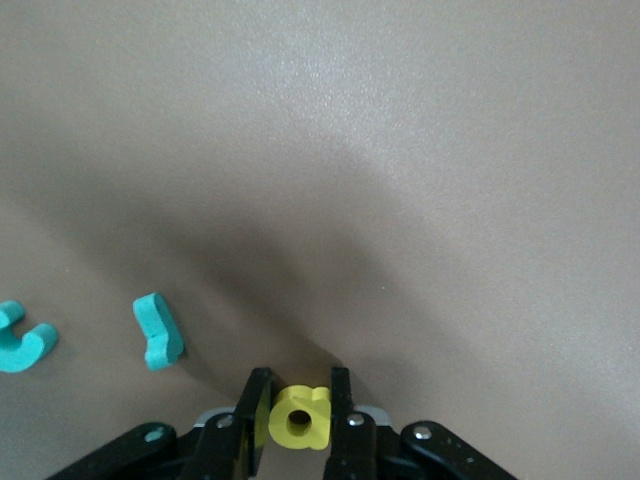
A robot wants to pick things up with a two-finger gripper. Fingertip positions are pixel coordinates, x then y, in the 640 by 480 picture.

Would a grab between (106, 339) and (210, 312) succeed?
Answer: Yes

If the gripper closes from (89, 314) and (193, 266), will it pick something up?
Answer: No

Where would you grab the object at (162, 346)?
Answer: [[119, 338], [197, 313]]

